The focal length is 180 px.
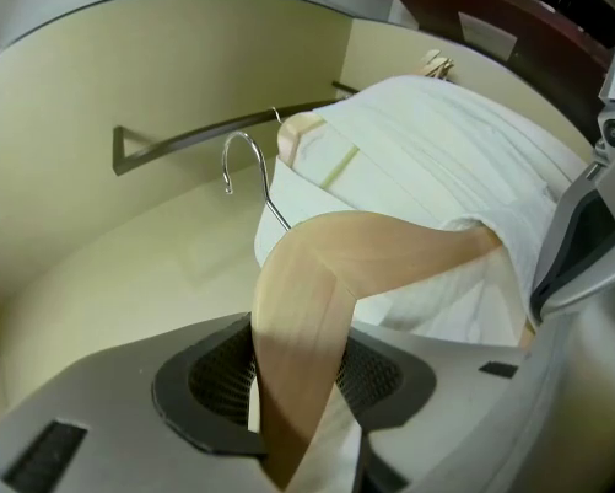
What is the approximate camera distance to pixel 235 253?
456 mm

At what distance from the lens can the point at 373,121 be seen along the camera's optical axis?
0.254m

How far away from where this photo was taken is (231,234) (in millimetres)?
482

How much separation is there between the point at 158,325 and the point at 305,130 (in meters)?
0.514

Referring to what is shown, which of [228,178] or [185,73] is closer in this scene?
[185,73]

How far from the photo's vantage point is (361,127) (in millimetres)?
263

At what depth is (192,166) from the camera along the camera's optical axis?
18.66 inches

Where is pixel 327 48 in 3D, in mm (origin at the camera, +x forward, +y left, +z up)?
(439, -85, 691)

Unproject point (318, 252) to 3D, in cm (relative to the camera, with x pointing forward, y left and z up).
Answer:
(9.8, -0.6, -0.3)

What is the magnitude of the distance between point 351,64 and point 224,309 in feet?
3.065

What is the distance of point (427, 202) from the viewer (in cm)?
23.3

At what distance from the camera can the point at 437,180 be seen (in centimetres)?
22.2

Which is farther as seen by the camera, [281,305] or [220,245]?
[220,245]

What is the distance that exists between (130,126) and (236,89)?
0.299 m

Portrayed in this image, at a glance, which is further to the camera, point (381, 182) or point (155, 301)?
point (155, 301)

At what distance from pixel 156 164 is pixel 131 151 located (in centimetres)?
7.8

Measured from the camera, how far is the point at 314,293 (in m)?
0.092

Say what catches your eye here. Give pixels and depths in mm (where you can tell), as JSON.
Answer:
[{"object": "dark wood shelf", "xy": [481, 7]}, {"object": "dark rail", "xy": [211, 132], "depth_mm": 270}]
